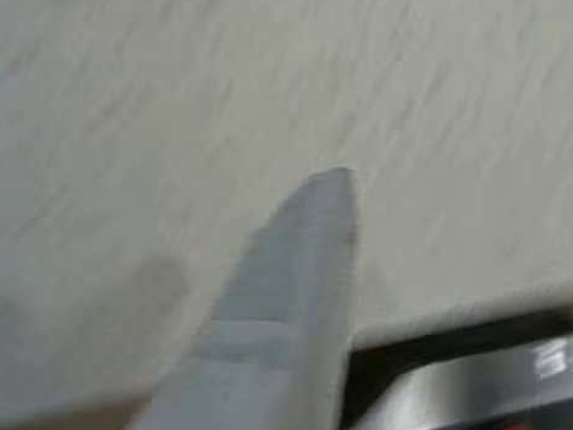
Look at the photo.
1. Estimate the real-world distance between pixel 304,123 and pixel 523,121.
6.3 cm
2. Using depth, how far is pixel 428,12 from pixel 298,92?
4.1 cm
3. Camera distance of pixel 71,92?
21.2 cm
4. What's the 3D distance pixel 459,93 to pixel 71,92?
10.0 cm
